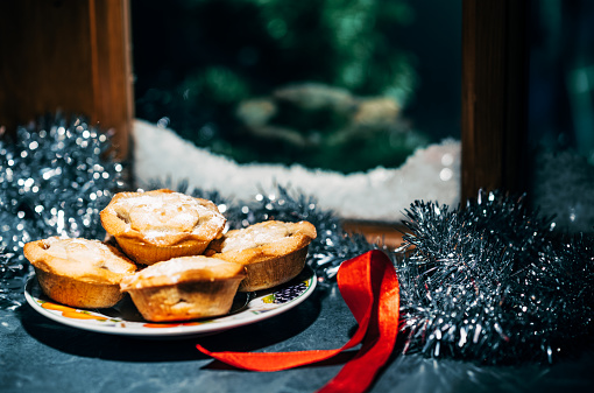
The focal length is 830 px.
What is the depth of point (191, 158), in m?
0.715
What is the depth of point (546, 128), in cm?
59.1
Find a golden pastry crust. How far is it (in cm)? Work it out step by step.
Position in the image: (184, 288)
Edge pixels: (122, 290), (242, 279)
Apparent span = sqrt((242 - 122)^2 + (290 - 279)^2) = 121 px
True span ≈ 7.0 cm
Distance = focal length * true span / apparent span = 830 * 7.0 / 121 = 48.0 cm
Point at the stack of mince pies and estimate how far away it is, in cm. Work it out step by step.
Position in the image: (168, 257)
Edge pixels: (33, 264), (305, 250)
Apparent span = sqrt((305 - 33)^2 + (264 - 250)^2) = 272 px
True span ≈ 17.0 cm
Distance = focal length * true span / apparent span = 830 * 17.0 / 272 = 51.9 cm
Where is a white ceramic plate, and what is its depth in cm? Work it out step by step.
Position in the image: (197, 327)
Edge pixels: (36, 310), (311, 292)
Apparent span = sqrt((311 - 36)^2 + (310 - 292)^2) = 276 px
True span ≈ 16.6 cm
Distance = focal length * true span / apparent span = 830 * 16.6 / 276 = 49.9 cm
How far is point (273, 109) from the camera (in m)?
0.684
